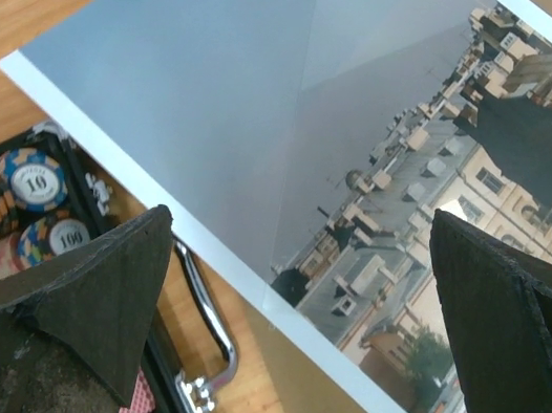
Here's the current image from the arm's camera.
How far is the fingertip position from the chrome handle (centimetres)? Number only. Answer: 18.1
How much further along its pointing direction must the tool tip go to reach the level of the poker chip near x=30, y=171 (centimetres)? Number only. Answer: 9.9
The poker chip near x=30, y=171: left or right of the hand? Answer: left
